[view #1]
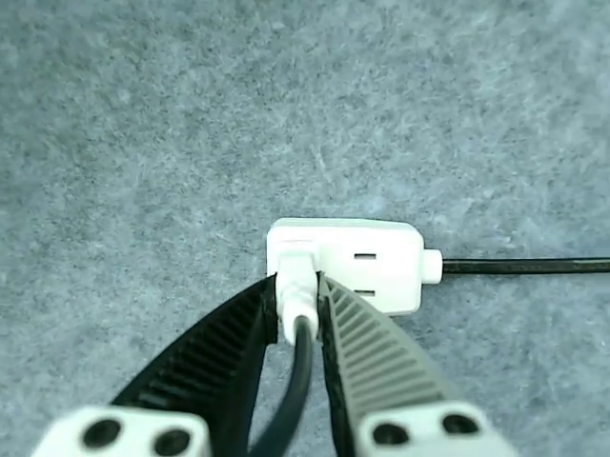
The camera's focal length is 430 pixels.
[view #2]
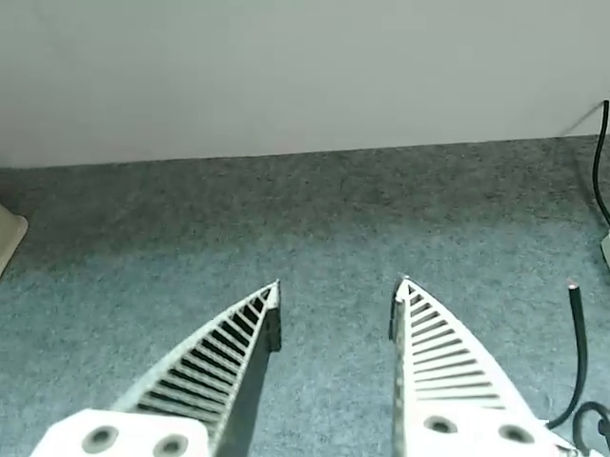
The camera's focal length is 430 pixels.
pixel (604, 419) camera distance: 12 inches
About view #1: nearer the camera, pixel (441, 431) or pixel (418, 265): Pixel (441, 431)
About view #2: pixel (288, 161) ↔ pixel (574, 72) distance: 11 inches
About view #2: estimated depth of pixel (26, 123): 17 inches
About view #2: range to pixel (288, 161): 18 inches
